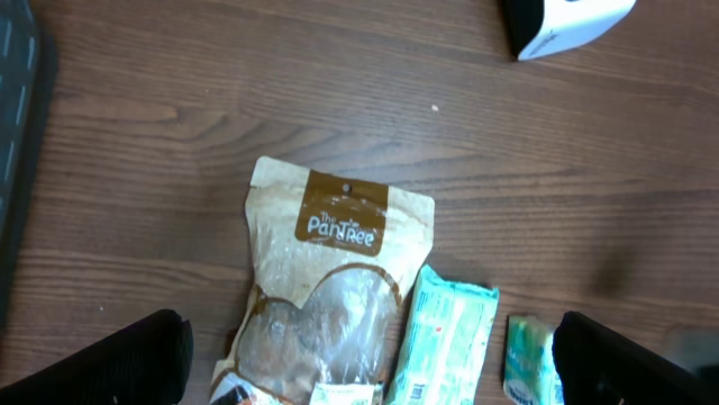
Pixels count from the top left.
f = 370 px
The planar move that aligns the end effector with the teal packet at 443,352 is 70 millimetres right and 176 millimetres down.
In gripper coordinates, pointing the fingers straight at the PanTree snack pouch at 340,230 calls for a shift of 15 millimetres left and 73 millimetres down.
